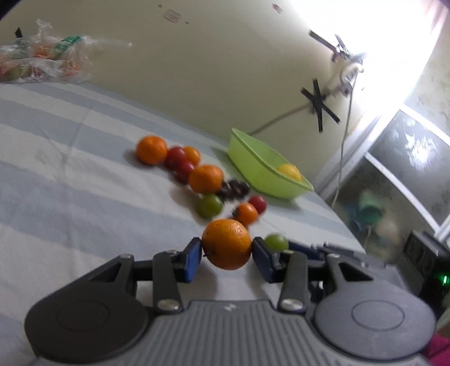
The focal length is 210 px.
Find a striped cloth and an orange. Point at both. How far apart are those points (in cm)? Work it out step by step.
Striped cloth: pixel (70, 174), depth ≈ 14.9 cm
Orange: pixel (226, 243), depth ≈ 14.8 cm
Offset across the image ≈ 15.2 cm
Depth offset = 14.9 - 14.8 = 0.1 cm
Total distance = √(offset across the image² + depth offset²) = √(15.2² + 0.1²) = 15.2 cm
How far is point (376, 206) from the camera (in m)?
0.66
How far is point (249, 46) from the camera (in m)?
0.42
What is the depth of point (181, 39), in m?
0.36
